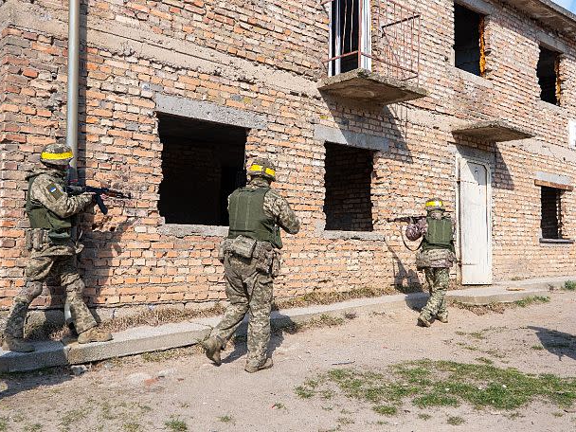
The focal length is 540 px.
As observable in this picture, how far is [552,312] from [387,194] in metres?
3.11

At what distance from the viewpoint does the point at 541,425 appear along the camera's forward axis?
3381 millimetres

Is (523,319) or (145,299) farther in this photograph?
(523,319)

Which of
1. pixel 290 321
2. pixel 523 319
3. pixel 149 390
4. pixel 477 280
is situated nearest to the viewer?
pixel 149 390

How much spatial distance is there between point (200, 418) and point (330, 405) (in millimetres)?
911

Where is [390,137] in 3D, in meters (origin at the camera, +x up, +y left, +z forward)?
(1.22, -1.60, 8.32)

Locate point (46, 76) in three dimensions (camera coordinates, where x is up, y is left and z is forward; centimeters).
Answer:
(137, 237, 530)

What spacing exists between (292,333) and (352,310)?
1137mm

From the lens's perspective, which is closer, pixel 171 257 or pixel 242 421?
pixel 242 421

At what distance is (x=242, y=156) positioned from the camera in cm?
1106

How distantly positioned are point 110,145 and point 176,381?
260 centimetres

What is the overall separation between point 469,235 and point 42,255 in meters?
7.11

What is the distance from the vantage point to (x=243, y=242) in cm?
473

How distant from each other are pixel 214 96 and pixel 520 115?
22.7 feet

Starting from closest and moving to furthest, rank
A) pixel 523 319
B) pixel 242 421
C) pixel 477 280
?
pixel 242 421 → pixel 523 319 → pixel 477 280

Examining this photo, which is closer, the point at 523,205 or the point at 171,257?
the point at 171,257

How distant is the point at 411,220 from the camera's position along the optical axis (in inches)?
319

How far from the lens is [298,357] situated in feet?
17.0

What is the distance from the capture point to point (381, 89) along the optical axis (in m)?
7.39

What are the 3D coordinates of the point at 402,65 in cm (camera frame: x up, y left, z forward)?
(239, -182, 852)

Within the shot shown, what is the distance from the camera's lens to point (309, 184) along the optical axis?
7.28m

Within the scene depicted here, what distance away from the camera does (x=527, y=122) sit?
10.7 meters

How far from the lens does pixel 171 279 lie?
235 inches
